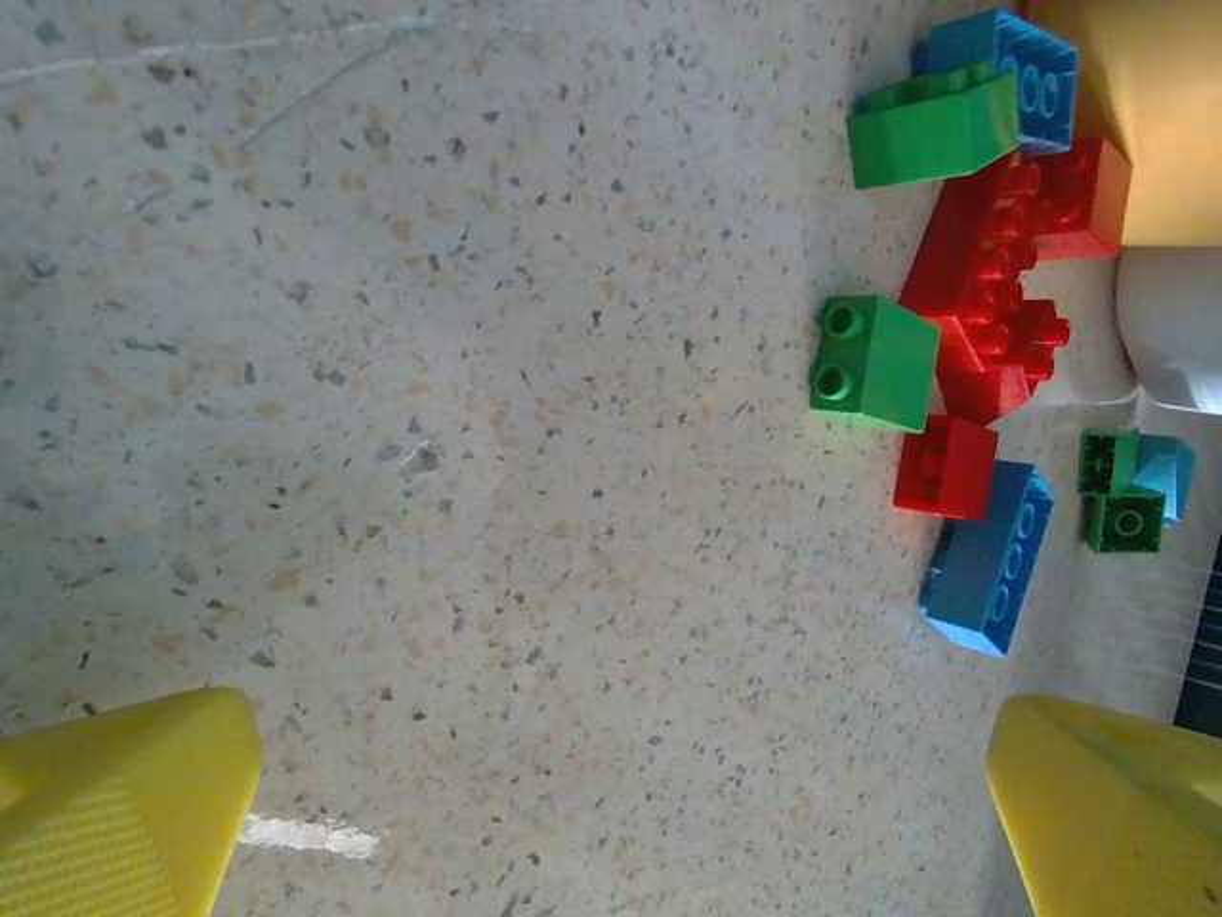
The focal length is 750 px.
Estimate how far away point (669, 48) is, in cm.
15.2
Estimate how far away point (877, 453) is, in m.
0.231
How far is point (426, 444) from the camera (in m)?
0.127
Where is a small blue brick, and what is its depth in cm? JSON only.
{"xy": [1165, 457], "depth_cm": 38.1}
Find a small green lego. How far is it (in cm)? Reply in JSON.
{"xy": [1127, 520], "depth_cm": 38.0}
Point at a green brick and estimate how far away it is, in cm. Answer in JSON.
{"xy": [871, 373], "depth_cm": 19.3}
